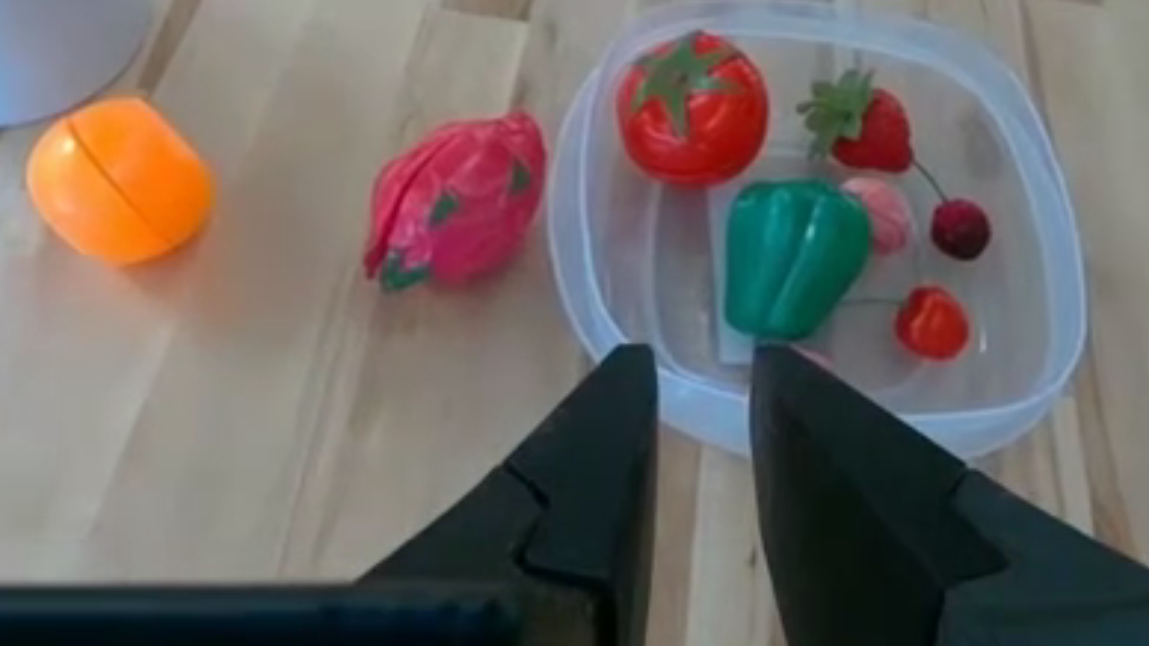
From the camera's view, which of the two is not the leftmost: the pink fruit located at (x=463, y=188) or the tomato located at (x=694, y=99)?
the tomato
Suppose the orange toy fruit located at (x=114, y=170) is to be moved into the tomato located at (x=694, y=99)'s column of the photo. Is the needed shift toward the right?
yes
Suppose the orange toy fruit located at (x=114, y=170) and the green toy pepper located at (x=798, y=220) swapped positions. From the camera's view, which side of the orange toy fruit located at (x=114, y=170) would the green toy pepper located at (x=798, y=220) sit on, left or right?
left
